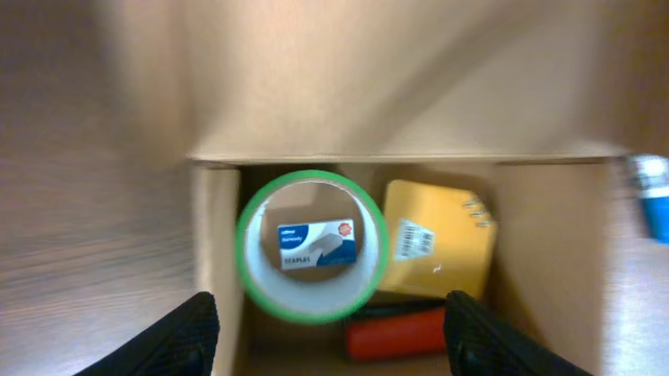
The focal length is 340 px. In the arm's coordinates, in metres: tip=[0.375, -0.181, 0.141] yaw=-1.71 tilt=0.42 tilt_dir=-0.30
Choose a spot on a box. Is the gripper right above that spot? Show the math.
Box: pixel (482, 95)
Where the gripper would land: (320, 228)
Gap right in the image: about 0.065 m
Gap up in the image: about 0.072 m
Image right, in the arm's axes = (cos(yaw), sin(yaw)) = (cos(-1.71), sin(-1.71)) = (-0.139, -0.990)
Image up, in the arm's axes = (-sin(yaw), cos(yaw)) = (0.990, -0.139)
Move = gap right * image right + gap up * image up = 0.065 * (-0.139, -0.990) + 0.072 * (0.990, -0.139) = (0.062, -0.074) m
Goal = tip + move = (0.375, -0.181) + (0.062, -0.074) = (0.437, -0.255) m
Length of the move = sqrt(0.062^2 + (-0.074)^2) = 0.097 m
Lined up (within 0.02 m)? 0.097 >= 0.02, so no
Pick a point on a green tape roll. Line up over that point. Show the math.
Green tape roll: pixel (319, 302)
Where the gripper would land: (320, 228)
Gap right in the image: about -0.001 m
Gap up in the image: about -0.042 m
Image right, in the arm's axes = (cos(yaw), sin(yaw)) = (cos(-1.71), sin(-1.71)) = (-0.139, -0.990)
Image up, in the arm's axes = (-sin(yaw), cos(yaw)) = (0.990, -0.139)
Move = gap right * image right + gap up * image up = -0.001 * (-0.139, -0.990) + (-0.042) * (0.990, -0.139) = (-0.041, 0.007) m
Goal = tip + move = (0.375, -0.181) + (-0.041, 0.007) = (0.334, -0.174) m
Length of the move = sqrt((-0.041)^2 + 0.007^2) = 0.042 m
Lined up to begin with (within 0.02 m)? 0.042 >= 0.02, so no
